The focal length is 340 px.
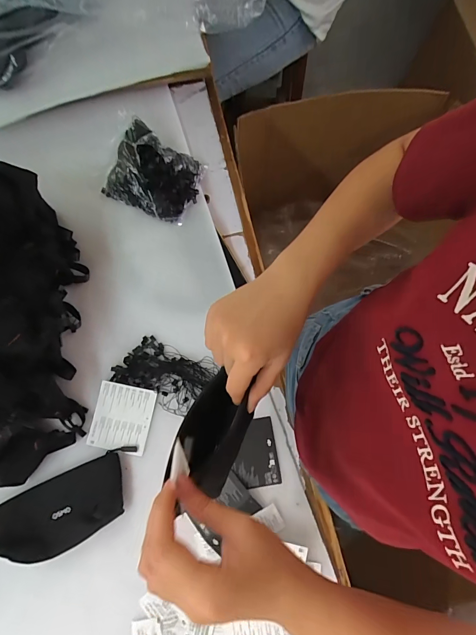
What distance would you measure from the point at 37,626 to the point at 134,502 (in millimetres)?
191

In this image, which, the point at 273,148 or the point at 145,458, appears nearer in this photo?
the point at 145,458

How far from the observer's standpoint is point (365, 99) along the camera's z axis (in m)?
0.866

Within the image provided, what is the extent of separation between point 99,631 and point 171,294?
0.488 metres

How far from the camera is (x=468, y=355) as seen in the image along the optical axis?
7.97 inches

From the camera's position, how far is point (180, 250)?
568mm

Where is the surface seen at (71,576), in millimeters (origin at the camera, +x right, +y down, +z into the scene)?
(-234, 364, 480)

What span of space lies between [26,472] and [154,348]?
0.255 metres

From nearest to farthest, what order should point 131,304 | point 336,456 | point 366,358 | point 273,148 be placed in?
point 366,358 → point 336,456 → point 131,304 → point 273,148

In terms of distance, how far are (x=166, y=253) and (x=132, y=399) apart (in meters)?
0.242

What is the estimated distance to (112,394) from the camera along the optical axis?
538 millimetres

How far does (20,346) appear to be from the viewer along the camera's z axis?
44.6 cm

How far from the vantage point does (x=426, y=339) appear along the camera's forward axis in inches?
8.82

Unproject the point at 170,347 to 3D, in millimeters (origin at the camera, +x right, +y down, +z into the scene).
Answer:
(-110, 48, 553)

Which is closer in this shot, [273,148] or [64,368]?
[64,368]

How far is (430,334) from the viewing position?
8.74 inches

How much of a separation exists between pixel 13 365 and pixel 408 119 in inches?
47.69

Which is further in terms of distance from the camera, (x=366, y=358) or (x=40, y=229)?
(x=40, y=229)

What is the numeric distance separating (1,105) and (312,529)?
869 mm

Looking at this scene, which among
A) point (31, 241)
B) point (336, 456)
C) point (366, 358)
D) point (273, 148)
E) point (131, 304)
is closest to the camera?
point (366, 358)

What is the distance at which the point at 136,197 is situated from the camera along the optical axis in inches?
22.83

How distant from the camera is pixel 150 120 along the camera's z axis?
56.7cm

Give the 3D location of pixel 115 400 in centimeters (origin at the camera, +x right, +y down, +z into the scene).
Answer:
(-19.3, 13.0, 53.7)
